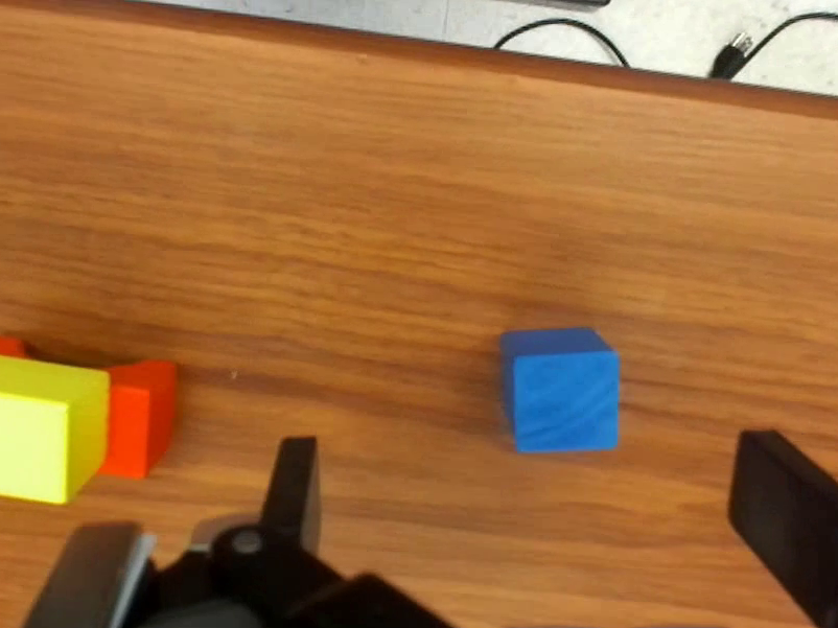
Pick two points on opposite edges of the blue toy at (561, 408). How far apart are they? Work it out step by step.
Real size ≈ 3.8 cm
Endpoints: (558, 330), (563, 453)
Apparent size = sqrt((563 - 558)^2 + (453 - 330)^2) = 123 px
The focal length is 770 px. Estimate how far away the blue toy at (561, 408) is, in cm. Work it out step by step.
Depth = focal length * real size / apparent size = 770 * 3.8 / 123 = 23.8 cm
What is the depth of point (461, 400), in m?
0.259
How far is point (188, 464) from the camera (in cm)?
27.0
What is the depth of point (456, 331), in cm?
25.2
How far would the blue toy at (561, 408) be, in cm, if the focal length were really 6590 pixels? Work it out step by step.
Depth = focal length * real size / apparent size = 6590 * 3.8 / 123 = 203.6 cm
